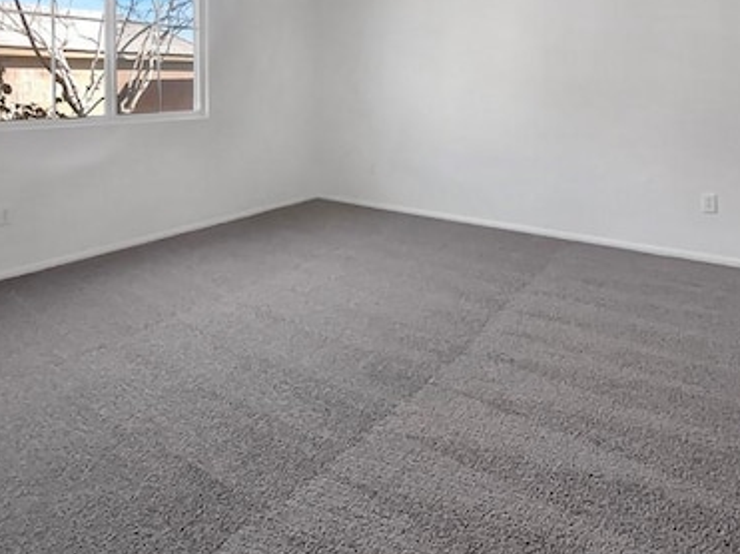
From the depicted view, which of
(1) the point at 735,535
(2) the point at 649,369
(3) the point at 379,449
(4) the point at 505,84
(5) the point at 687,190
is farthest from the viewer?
(4) the point at 505,84

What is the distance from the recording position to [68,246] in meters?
4.33

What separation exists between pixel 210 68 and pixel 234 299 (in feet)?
7.95

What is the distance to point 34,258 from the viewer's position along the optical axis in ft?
13.6

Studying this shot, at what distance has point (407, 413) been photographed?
229cm

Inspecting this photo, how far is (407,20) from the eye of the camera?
537 cm

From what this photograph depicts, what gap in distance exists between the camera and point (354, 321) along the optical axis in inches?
125

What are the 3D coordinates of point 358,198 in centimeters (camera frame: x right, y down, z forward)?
(-9, -74, 604)

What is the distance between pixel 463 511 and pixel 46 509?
1.13 meters

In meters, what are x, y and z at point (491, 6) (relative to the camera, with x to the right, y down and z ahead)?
(0.94, -2.06, 4.84)

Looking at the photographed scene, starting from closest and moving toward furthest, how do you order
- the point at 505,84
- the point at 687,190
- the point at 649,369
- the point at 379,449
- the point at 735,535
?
the point at 735,535
the point at 379,449
the point at 649,369
the point at 687,190
the point at 505,84

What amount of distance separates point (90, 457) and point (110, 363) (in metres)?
0.74

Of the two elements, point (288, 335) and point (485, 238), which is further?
point (485, 238)

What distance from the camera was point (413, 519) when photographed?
172cm

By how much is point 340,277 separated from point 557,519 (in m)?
2.38

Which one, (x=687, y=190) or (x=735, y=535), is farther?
(x=687, y=190)

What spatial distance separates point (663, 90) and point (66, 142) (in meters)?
3.87

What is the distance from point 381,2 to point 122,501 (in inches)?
189

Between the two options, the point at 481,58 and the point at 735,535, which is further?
the point at 481,58

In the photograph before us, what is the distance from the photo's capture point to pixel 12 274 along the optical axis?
4018 mm

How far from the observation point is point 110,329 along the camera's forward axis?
3.14m

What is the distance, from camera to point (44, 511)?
181 centimetres

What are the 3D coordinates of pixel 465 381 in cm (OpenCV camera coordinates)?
(38, 41, 253)
